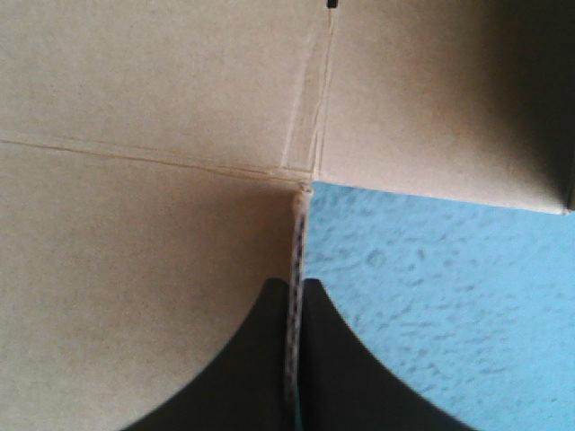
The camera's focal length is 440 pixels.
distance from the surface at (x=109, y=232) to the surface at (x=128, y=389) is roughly 6 centimeters
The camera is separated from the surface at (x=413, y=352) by 22 centimeters.
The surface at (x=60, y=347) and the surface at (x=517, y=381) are 23 centimeters apart.
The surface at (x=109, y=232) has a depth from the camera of 17 centimeters.
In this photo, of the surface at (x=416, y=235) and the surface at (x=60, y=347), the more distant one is the surface at (x=416, y=235).
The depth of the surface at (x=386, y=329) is 22 centimeters.
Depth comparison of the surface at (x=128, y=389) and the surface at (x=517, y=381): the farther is the surface at (x=517, y=381).
